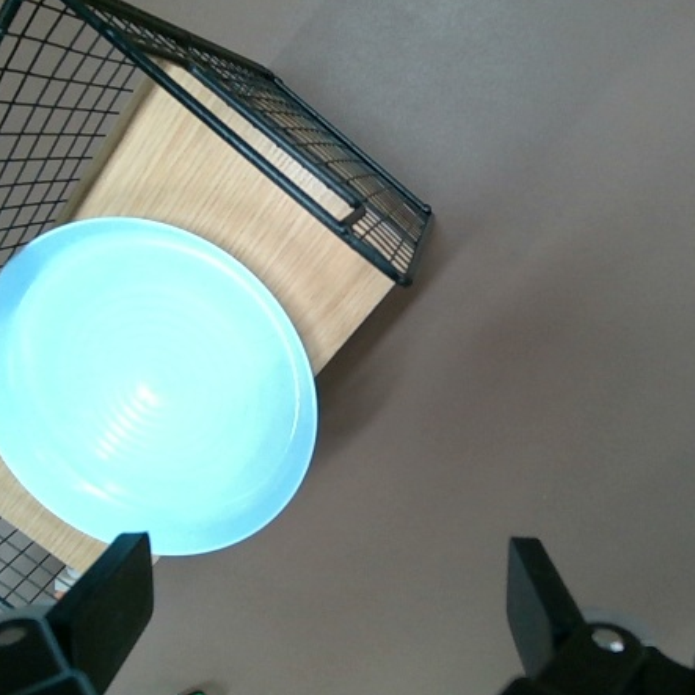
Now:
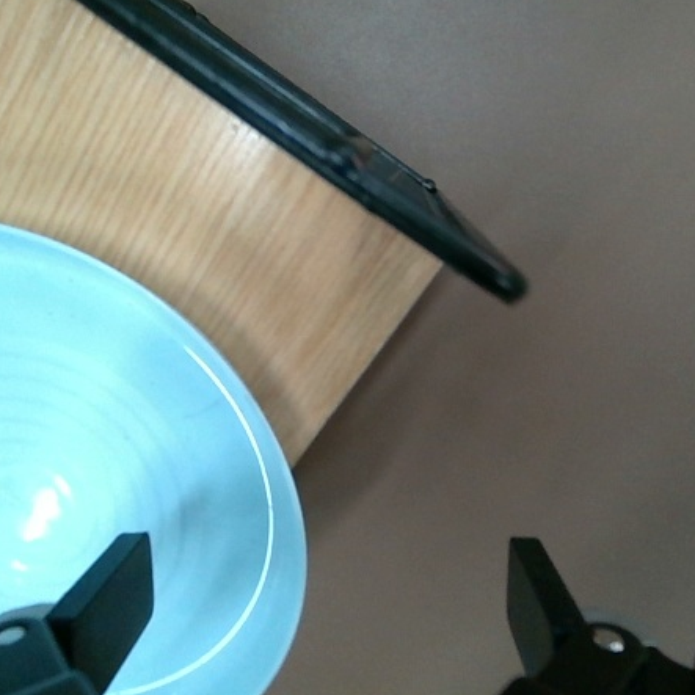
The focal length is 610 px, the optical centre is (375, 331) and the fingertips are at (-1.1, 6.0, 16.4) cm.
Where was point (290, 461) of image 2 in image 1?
[313, 372]
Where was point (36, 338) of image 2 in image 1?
[176, 288]
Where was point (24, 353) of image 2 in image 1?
[168, 296]
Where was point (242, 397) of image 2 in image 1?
[289, 331]
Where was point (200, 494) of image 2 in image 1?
[258, 387]
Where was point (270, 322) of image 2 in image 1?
[309, 291]
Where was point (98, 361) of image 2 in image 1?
[209, 305]
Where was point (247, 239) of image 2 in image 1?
[300, 243]
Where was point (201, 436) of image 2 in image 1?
[263, 354]
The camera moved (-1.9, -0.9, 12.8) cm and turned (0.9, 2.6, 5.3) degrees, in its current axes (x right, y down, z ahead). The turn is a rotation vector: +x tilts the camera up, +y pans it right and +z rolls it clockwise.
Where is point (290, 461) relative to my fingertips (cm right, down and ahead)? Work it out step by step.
In image 1: (313, 372)
Lens distortion: small
With the camera's turn undone = (313, 372) rotated by (-0.9, -2.6, -5.3) degrees = (289, 389)
Parallax in y = 389 − 461 = -72 px
Pixels from centre = 389 − 331 = 58 px
Depth = (focal length × move down − pixels from centre × move ahead) ÷ parallax = (610 × (-0.9) − 58 × 12.8) ÷ (-72) = (-549 − 742.4) ÷ (-72) = -1291.4 ÷ (-72) = 17.9 cm
Right of the camera = (x − centre x) × depth ÷ focal length = (290 − 375) × 17.9 ÷ 610 = -2.5 cm
Down from the camera = (y − centre y) × depth ÷ focal length = (461 − 331) × 17.9 ÷ 610 = 3.8 cm
From the fingertips = (right, down, depth) − fingertips = (-2.5, 3.8, 17.9) − (-1.1, 6.0, 16.4) = (-1.4, -2.2, 1.5) cm
Between the fingers? no
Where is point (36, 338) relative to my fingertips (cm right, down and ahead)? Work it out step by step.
In image 1: (176, 288)
Lens distortion: small
With the camera's turn undone = (176, 288) rotated by (-0.9, -2.6, -5.3) degrees = (142, 317)
Parallax in x = 142 − 36 = 106 px
Pixels from centre = 142 − 375 = -233 px
Depth = (focal length × move right − pixels from centre × move ahead) ÷ parallax = (610 × (-1.9) − (-233) × 12.8) ÷ 106 = (-1159 − (-2982.4)) ÷ 106 = 1823.4 ÷ 106 = 17.2 cm
Right of the camera = (x − centre x) × depth ÷ focal length = (36 − 375) × 17.2 ÷ 610 = -9.6 cm
Down from the camera = (y − centre y) × depth ÷ focal length = (338 − 331) × 17.2 ÷ 610 = 0.2 cm
From the fingertips = (right, down, depth) − fingertips = (-9.6, 0.2, 17.2) − (-1.1, 6.0, 16.4) = (-8.5, -5.8, 0.8) cm
Between the fingers? no
